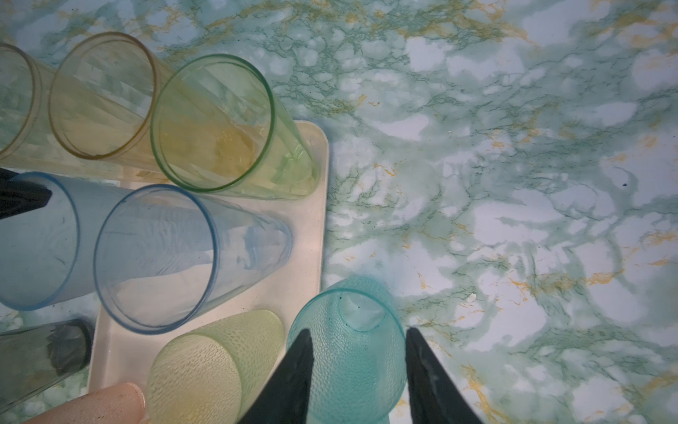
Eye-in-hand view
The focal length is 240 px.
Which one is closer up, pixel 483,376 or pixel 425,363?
pixel 425,363
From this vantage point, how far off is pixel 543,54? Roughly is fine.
11 inches
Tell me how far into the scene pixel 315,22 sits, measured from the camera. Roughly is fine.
12 inches
